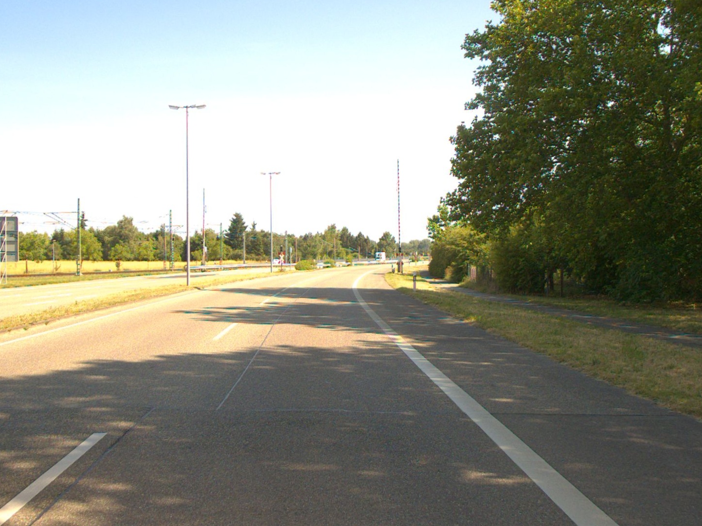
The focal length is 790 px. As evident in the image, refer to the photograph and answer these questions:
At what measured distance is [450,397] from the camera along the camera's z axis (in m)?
8.84

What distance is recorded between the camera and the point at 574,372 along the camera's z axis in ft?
36.5

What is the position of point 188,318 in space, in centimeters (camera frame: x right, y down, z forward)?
(-421, 136, 2025)

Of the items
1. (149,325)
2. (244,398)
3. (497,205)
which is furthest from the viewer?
(497,205)

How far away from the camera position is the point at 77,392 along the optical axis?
887 cm

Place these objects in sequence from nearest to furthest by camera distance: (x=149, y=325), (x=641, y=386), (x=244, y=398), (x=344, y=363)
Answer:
(x=244, y=398) → (x=641, y=386) → (x=344, y=363) → (x=149, y=325)

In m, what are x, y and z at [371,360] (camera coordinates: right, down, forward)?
(0.31, 1.43, 12.05)

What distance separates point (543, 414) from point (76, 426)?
4.54 meters

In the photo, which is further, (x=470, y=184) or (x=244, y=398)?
(x=470, y=184)

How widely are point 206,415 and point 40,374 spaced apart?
3.67 m

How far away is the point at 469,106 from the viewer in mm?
37092

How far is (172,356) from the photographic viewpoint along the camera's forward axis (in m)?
12.3

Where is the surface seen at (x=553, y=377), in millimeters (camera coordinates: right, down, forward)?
(2724, 1468, 10670)

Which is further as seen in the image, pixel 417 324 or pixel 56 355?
pixel 417 324

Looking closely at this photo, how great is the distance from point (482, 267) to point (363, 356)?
142 feet

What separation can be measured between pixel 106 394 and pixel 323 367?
11.1ft

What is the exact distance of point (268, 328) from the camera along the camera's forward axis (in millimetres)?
17478

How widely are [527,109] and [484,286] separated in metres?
19.0

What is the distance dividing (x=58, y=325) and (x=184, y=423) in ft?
36.7

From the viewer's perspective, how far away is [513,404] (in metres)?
8.50

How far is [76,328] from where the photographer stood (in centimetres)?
1689

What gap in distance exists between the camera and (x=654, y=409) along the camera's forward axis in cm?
840
